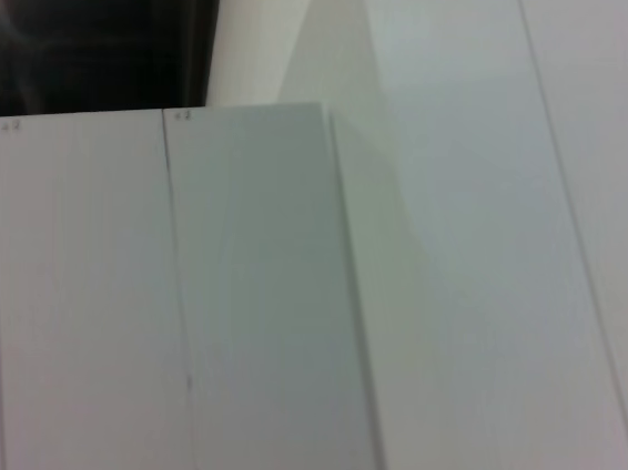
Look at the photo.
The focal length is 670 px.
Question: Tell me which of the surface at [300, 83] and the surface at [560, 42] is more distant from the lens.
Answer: the surface at [300, 83]

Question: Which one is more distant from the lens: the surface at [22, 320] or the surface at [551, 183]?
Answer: the surface at [22, 320]

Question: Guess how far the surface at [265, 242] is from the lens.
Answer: 1.37 metres

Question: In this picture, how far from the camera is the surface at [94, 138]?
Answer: 1.39 metres

